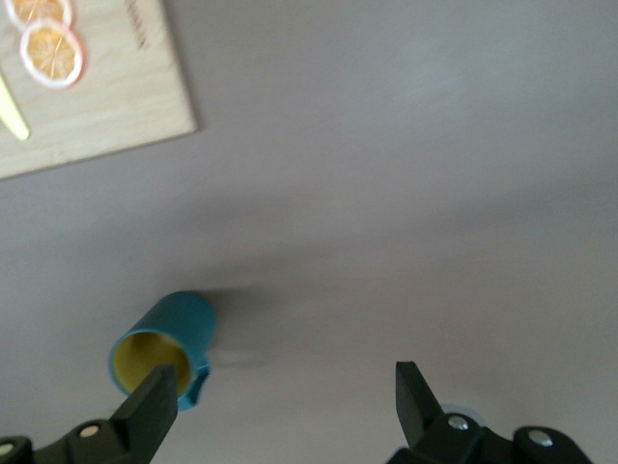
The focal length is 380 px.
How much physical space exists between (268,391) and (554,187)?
0.397 meters

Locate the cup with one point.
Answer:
(166, 344)

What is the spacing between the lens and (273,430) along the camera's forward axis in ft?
1.539

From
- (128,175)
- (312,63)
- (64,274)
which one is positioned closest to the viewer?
(312,63)

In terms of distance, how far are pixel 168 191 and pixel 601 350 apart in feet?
1.726

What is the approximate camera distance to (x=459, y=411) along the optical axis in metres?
0.457

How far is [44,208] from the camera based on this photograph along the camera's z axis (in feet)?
1.321

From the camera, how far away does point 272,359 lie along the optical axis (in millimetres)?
445

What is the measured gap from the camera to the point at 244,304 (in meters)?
0.428

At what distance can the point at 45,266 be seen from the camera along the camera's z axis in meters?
0.419

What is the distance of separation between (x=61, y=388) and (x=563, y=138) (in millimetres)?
639

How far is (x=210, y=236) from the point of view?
0.409 m

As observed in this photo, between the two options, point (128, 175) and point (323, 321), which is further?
point (323, 321)

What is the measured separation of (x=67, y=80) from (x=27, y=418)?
41.3 centimetres

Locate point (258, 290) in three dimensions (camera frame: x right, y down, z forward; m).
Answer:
(-0.060, 0.064, 0.423)

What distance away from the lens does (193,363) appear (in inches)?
13.43

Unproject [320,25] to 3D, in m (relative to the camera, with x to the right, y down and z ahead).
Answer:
(0.008, -0.199, 0.356)

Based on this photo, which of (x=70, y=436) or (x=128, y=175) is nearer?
(x=70, y=436)
